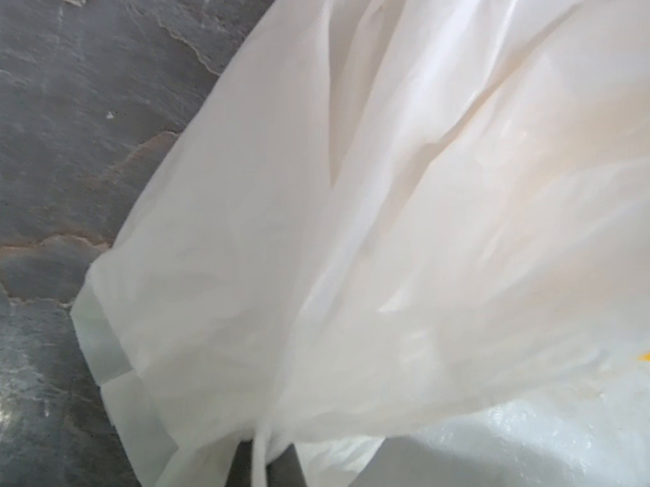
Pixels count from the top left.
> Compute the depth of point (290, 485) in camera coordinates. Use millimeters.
About 76 millimeters.
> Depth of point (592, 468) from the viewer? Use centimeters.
Estimated at 16 centimeters.
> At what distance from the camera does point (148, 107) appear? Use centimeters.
Roughly 11 centimeters from the viewpoint.
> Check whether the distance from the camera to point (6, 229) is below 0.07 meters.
nope
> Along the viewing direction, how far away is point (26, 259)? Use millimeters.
96 millimeters.
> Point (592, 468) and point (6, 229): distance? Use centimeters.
Just about 19 centimeters.
